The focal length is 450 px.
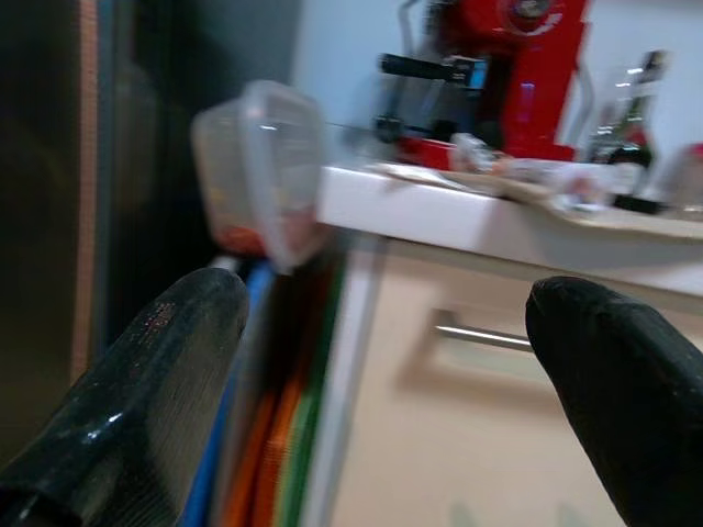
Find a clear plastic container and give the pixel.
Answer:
(264, 165)

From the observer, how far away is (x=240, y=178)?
12.63 inches

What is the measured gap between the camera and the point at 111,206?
11.98 inches

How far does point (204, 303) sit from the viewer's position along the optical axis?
0.259ft

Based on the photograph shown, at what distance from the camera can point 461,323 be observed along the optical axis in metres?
0.328

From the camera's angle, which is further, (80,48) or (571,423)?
(80,48)

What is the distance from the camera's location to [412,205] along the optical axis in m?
0.304

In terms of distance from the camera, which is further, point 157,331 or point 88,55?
point 88,55

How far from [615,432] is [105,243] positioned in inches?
12.50

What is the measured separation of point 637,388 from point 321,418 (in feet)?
1.056

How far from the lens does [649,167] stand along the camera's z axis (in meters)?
0.738

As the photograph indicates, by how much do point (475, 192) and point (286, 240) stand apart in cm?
14.2

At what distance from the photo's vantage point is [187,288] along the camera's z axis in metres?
0.082

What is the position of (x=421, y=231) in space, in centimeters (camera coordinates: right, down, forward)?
(4.8, -1.7, 30.9)

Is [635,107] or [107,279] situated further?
[635,107]

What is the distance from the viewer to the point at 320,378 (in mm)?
362

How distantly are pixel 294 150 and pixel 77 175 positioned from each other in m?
0.169

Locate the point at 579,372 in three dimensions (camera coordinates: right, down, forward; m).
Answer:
(0.042, 0.022, 0.081)
